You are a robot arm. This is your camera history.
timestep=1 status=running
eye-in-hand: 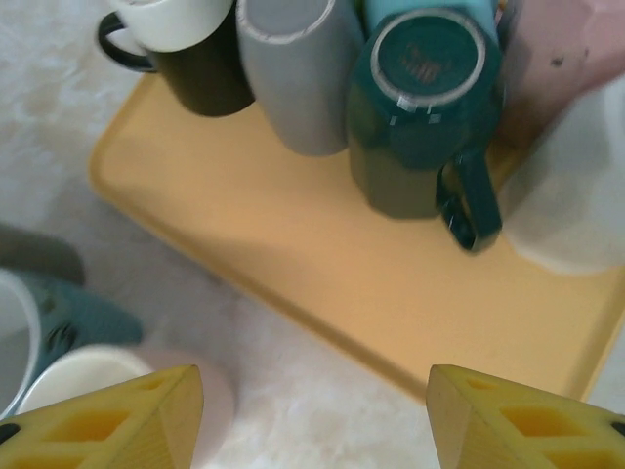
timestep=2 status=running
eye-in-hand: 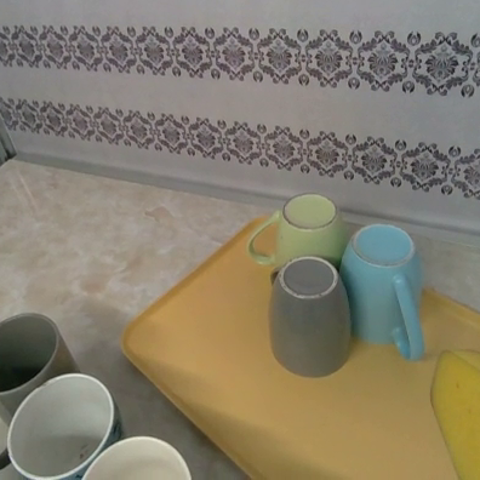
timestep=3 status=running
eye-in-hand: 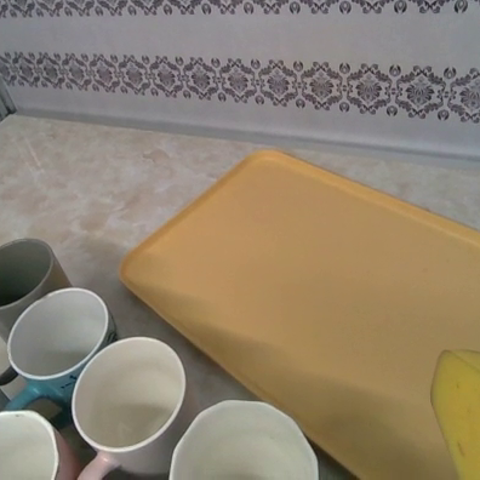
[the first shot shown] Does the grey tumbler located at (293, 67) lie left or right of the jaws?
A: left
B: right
A
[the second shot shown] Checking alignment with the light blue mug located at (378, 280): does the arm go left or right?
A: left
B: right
B
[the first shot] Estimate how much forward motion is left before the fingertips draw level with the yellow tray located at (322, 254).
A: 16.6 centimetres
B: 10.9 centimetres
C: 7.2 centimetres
A
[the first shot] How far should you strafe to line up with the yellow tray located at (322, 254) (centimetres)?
0.7 centimetres to the right
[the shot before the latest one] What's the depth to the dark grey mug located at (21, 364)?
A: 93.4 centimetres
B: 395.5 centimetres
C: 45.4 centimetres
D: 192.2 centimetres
C
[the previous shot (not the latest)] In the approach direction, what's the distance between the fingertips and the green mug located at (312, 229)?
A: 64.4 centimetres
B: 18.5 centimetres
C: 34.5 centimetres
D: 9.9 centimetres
C
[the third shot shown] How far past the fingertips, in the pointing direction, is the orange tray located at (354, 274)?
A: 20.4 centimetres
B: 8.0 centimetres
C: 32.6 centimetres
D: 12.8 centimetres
C
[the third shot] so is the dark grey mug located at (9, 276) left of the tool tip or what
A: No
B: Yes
B
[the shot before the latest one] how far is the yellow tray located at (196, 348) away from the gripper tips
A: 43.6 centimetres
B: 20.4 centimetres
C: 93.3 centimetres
A
